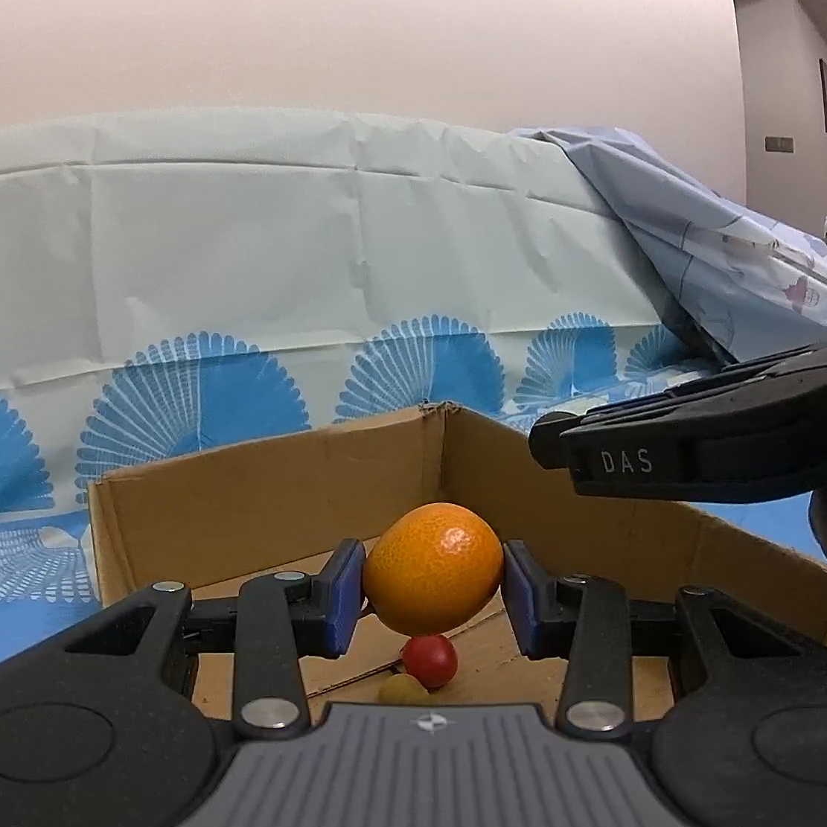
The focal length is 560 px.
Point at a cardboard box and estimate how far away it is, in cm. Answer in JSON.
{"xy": [218, 517], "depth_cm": 36.7}
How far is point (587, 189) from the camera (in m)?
0.919
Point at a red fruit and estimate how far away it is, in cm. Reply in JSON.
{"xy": [429, 658], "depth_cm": 29.5}
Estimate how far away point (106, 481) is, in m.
0.312
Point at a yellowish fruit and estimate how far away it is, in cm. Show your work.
Location: (433, 567)
Edges: (376, 615), (488, 526)
Size in the image = √((488 − 376)² + (615 − 526)²) = 143 px
Physical size ≈ 3.6 cm
Distance from the camera = focal length × physical size / size in the image = 560 × 3.6 / 143 = 14.1 cm
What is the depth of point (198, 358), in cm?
54.4
